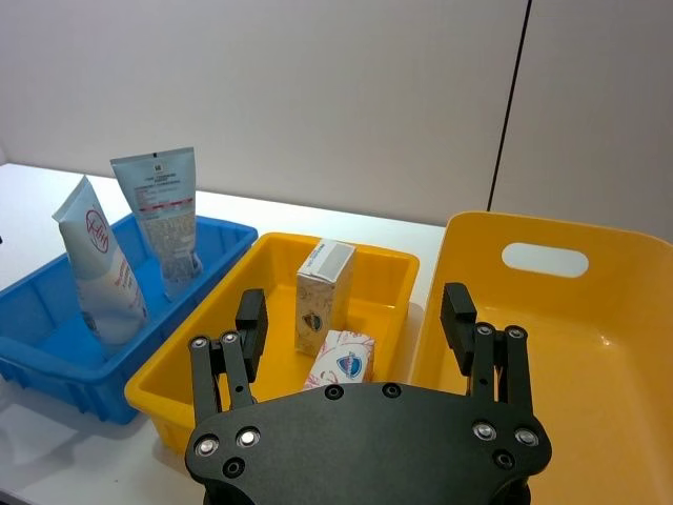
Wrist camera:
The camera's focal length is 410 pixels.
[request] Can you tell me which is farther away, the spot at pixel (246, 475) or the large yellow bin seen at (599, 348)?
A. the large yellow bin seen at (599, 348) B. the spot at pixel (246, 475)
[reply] A
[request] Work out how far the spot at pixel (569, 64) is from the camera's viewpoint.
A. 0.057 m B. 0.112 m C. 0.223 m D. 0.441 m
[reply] D
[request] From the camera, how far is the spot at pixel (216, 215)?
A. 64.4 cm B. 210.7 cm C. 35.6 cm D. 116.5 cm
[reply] A
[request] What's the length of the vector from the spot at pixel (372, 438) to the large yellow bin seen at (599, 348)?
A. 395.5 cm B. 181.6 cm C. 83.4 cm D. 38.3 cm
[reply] D
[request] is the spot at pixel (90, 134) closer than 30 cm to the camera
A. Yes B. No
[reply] B
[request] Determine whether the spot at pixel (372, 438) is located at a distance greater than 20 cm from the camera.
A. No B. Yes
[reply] A
